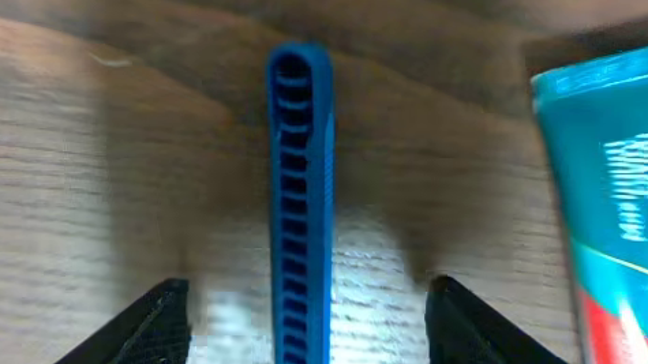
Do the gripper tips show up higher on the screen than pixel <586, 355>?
Yes.
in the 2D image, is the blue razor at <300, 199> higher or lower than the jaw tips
Higher.
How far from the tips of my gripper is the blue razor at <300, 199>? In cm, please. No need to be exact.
2 cm.
